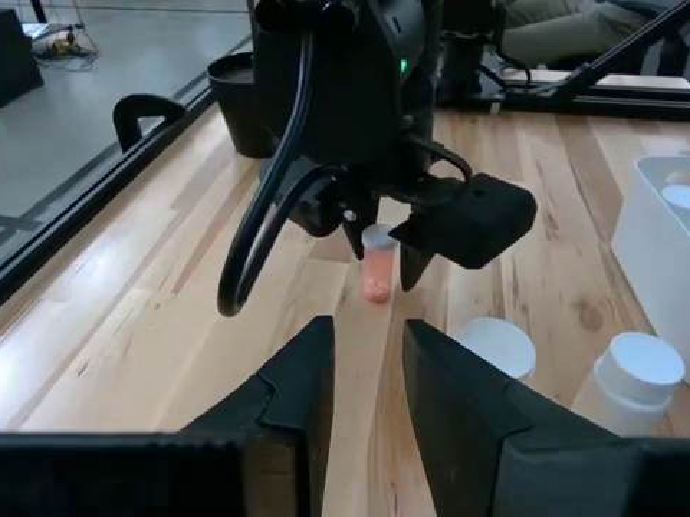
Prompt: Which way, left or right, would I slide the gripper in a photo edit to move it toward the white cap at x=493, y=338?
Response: right

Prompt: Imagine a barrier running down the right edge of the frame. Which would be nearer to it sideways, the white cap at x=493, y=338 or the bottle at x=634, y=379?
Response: the bottle

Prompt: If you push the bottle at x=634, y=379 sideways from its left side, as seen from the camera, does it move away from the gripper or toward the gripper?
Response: away from the gripper

